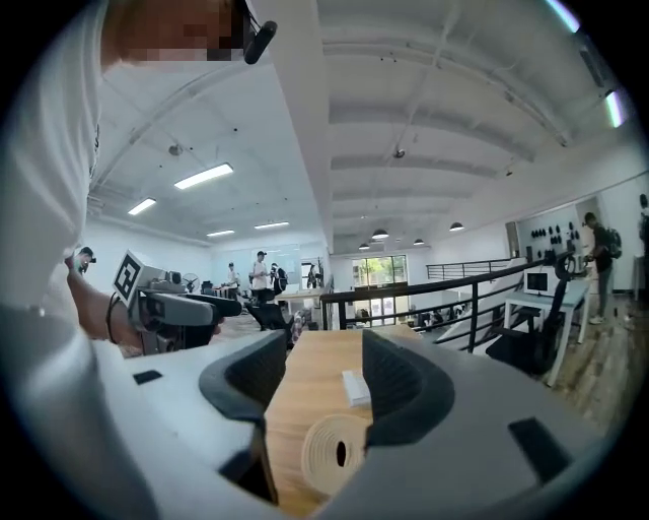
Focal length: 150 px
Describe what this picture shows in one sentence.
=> A fisheye view from a gripper shows a wooden table with a roll of cream-colored material on it, a person in a white shirt at the left holding a device, and a bright, white-walled workspace with several people in the background.
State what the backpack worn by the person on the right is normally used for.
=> It is used for carrying belongings on one's back.
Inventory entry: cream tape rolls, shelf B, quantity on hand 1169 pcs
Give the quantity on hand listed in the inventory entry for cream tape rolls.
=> 1169 pcs
I'd like to know how much farther point (258, 309) is than the white box near (355, 387) from where the camera is. Report lengths in m.
=> 1.2 m
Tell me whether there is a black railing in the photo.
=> Yes, there is.
